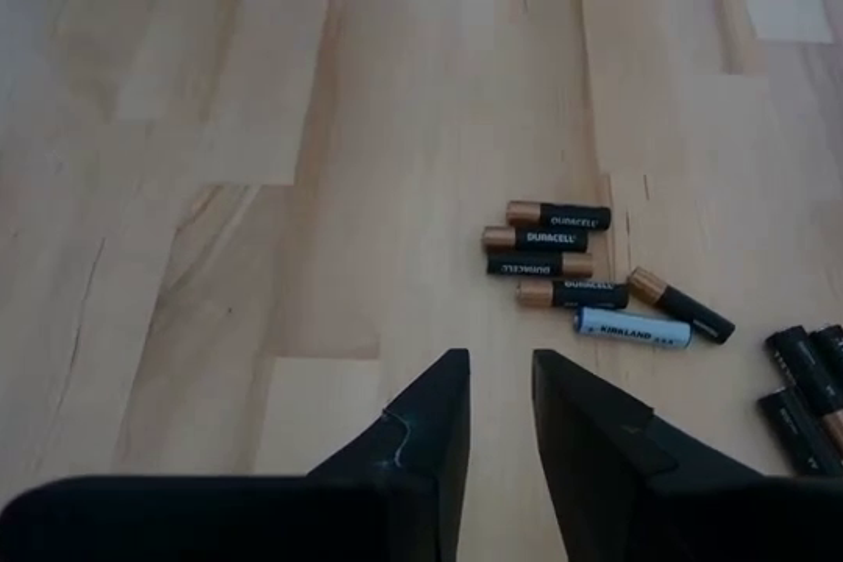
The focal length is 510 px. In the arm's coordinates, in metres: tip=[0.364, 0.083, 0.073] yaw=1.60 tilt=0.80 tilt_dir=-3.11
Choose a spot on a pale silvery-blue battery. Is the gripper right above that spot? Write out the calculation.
Pale silvery-blue battery: at (597, 322)
Where the gripper would land: (477, 433)
Gap right in the picture ≈ 0.046 m
Gap up in the picture ≈ 0.040 m
Picture right, in the arm's axes = (cos(yaw), sin(yaw)) = (cos(1.60), sin(1.60)) = (-0.029, 1.000)
Picture up, in the arm's axes = (-sin(yaw), cos(yaw)) = (-1.000, -0.029)
Move = gap right * picture right + gap up * picture up = 0.046 * (-0.029, 1.000) + 0.040 * (-1.000, -0.029) = (-0.041, 0.045) m
Goal = tip + move = (0.364, 0.083) + (-0.041, 0.045) = (0.323, 0.128) m
Distance to move = sqrt((-0.041)^2 + 0.045^2) = 0.061 m
Lined up (within 0.02 m)? 0.061 >= 0.02, so no
